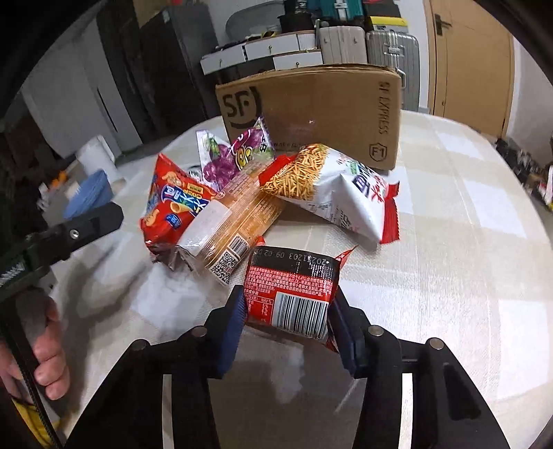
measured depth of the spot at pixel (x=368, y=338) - 2.8 in
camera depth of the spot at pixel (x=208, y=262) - 5.1 in
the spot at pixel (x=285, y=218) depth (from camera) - 7.3 in
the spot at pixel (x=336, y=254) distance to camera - 6.1 in
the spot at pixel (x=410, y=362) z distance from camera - 2.4 in
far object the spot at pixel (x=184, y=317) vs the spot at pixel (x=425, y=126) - the spot at pixel (x=425, y=126)
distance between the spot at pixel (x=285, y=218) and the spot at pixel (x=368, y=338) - 5.2 in
